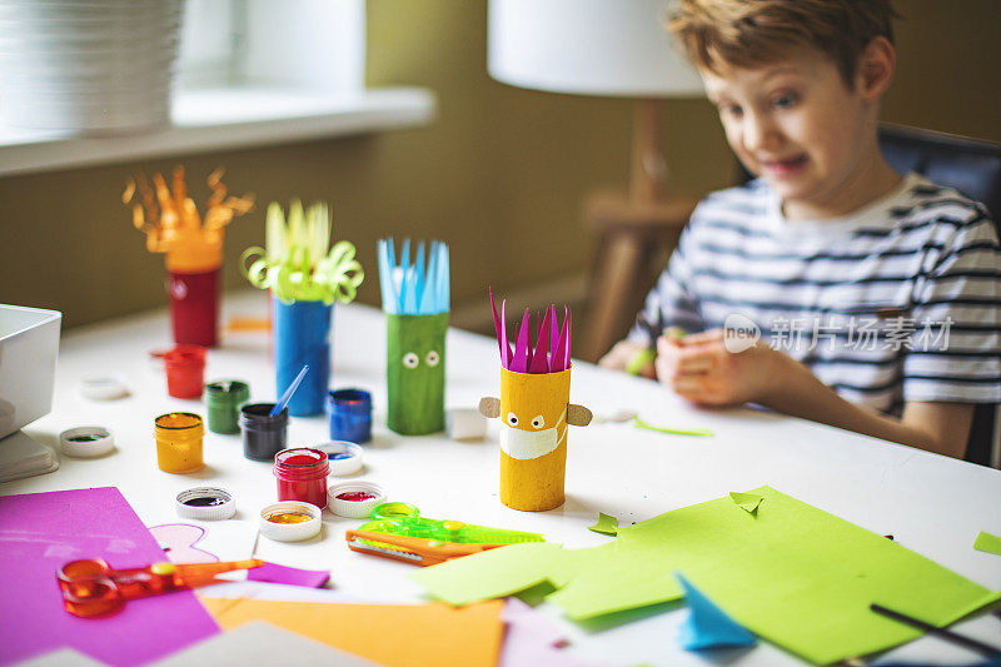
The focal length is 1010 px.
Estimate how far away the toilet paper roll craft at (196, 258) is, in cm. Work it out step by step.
Edges: (182, 167), (182, 345)
Actual span ≈ 22.1 cm
Span in the image = 345 - 167 = 178 px
Depth = focal length × actual span / span in the image = 1010 × 22.1 / 178 = 125.4 cm
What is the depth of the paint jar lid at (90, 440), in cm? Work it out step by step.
Edges: (59, 444), (114, 441)
Actual span ≈ 5.2 cm
Span in the image = √((114 - 59)² + (444 - 441)²) = 55 px
Depth = focal length × actual span / span in the image = 1010 × 5.2 / 55 = 95.5 cm
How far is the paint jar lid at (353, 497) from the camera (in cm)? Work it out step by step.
Edges: (327, 500), (387, 500)
Actual span ≈ 5.1 cm
Span in the image = 387 - 327 = 60 px
Depth = focal length × actual span / span in the image = 1010 × 5.1 / 60 = 85.8 cm
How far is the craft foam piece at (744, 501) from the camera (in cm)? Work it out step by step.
Edges: (729, 494), (760, 504)
Actual span ≈ 2.8 cm
Span in the image = √((760 - 729)² + (504 - 494)²) = 33 px
Depth = focal length × actual span / span in the image = 1010 × 2.8 / 33 = 85.7 cm
